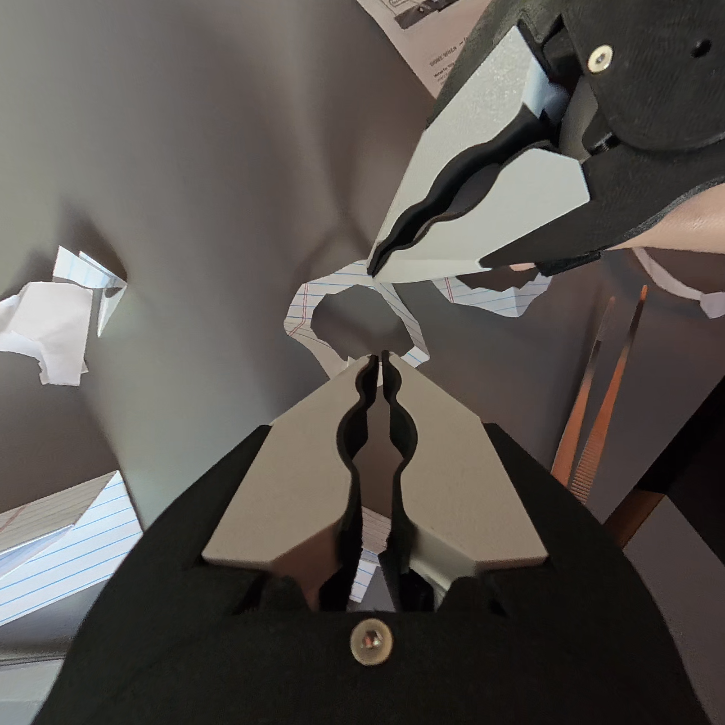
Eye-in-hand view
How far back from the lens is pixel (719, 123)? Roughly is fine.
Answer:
Approximately 0.09 m
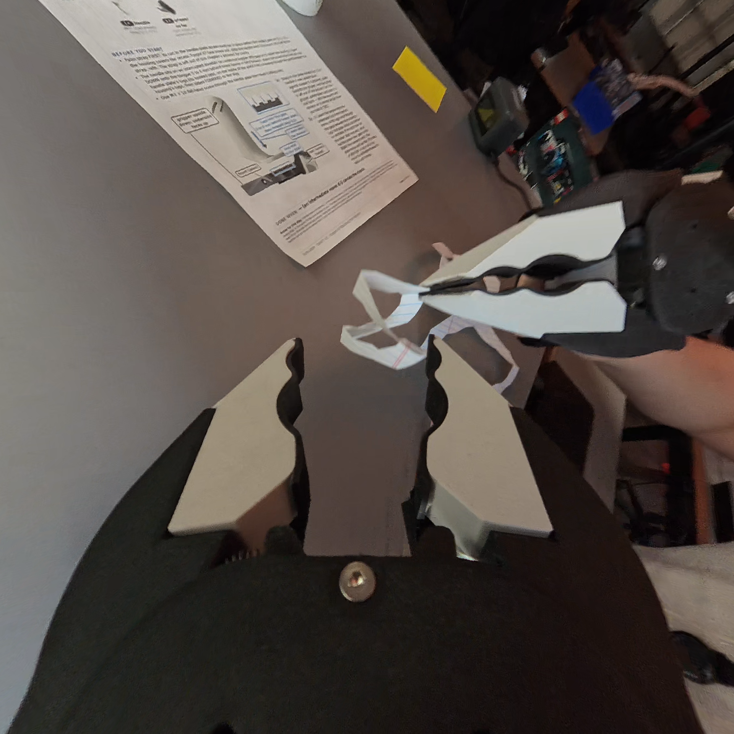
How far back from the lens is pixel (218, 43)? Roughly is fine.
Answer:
Approximately 0.26 m
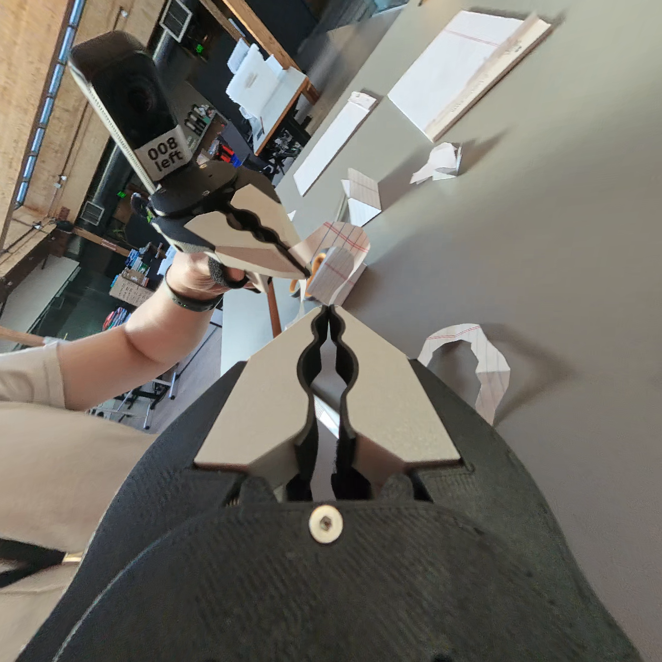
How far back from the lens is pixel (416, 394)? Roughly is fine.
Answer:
Approximately 0.08 m
